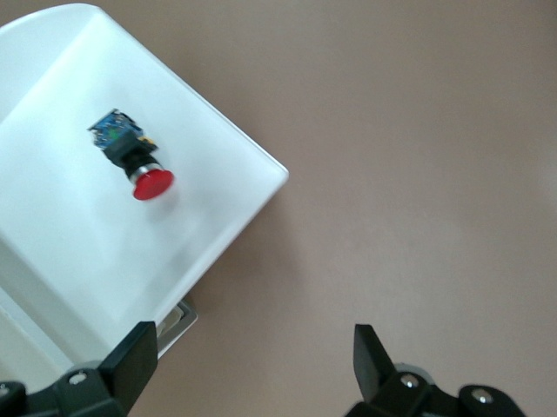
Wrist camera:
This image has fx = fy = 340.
The drawer floor near (87, 253) is at a depth of 0.32 meters.
Relative to the camera, the point at (231, 38) sits at a depth of 0.46 meters.
The distance from the camera to the point at (468, 352) is 0.42 meters.
distance from the point at (231, 38) to the drawer floor near (87, 253) is roughly 0.33 meters
The camera is separated from the point at (419, 221) by 0.43 meters.
